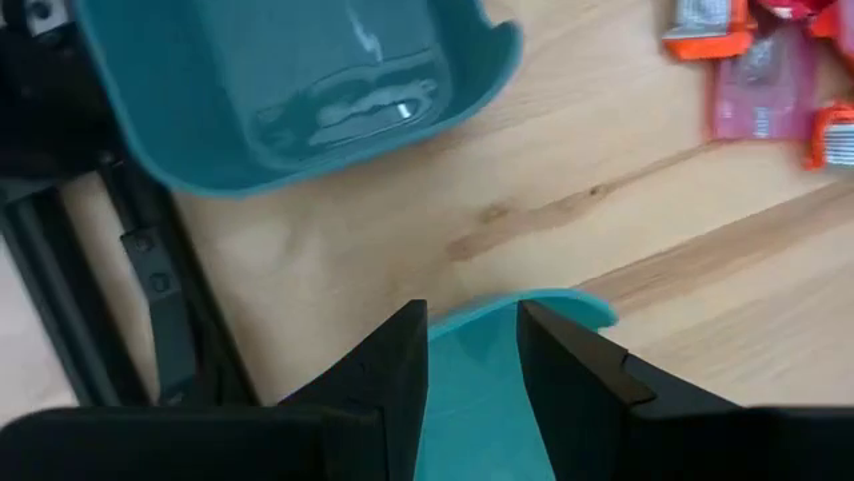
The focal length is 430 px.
<question>how far is the hand from the dark teal plastic bin at x=268, y=91 at the finger tips
(in centimetres)</question>
<answer>18</answer>
